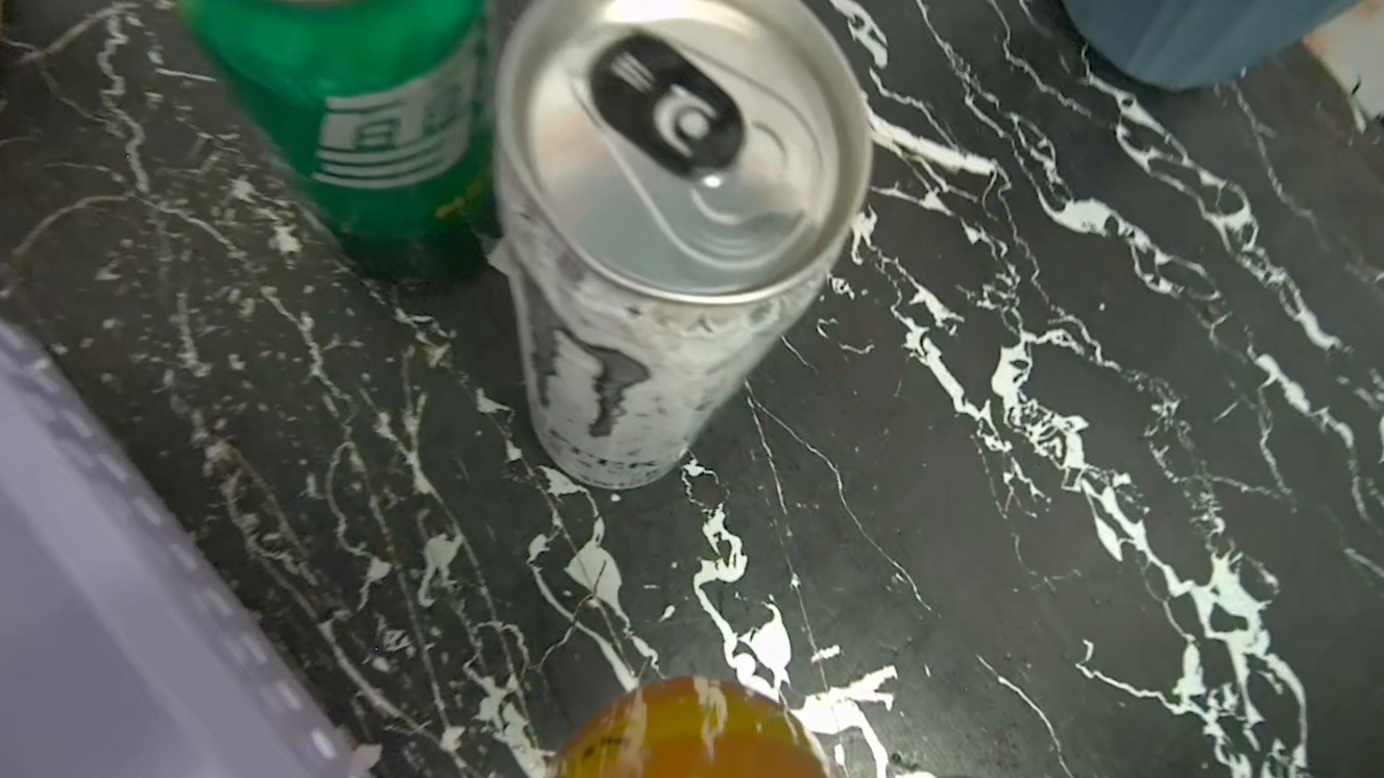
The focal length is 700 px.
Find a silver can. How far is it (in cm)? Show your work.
Pixel: (680, 103)
Edge pixels: (503, 220), (852, 220)
Size in pixels = 852 - 503 = 349 px
Actual size ~ 5.1 cm
Depth = focal length * actual size / size in pixels = 700 * 5.1 / 349 = 10.2 cm
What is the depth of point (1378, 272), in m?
0.317
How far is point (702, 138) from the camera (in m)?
0.101
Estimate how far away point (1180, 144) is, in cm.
31.2
